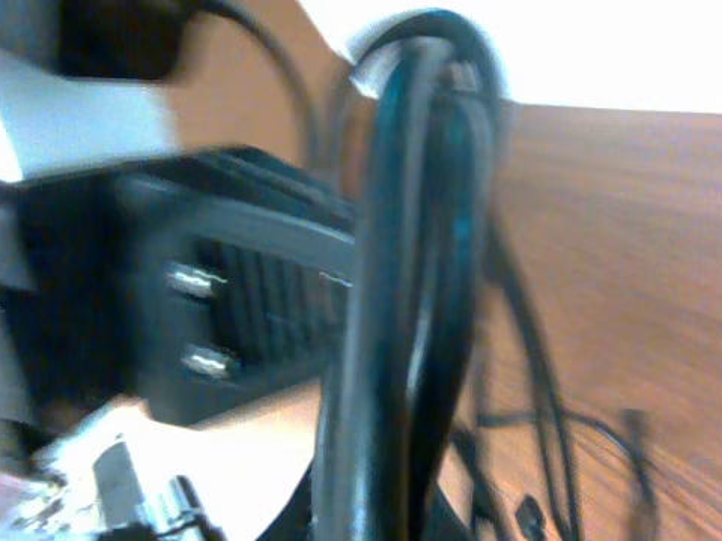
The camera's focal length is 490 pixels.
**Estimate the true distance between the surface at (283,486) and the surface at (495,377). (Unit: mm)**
It's about 279 millimetres.

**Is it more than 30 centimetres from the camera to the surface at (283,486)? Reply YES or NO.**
YES

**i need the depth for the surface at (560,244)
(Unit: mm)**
Roughly 559 millimetres from the viewpoint.

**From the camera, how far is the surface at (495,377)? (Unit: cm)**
It's 50.4 centimetres away.

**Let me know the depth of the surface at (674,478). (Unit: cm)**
It's 36.4 centimetres away.

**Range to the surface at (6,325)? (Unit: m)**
Its depth is about 0.098 metres.

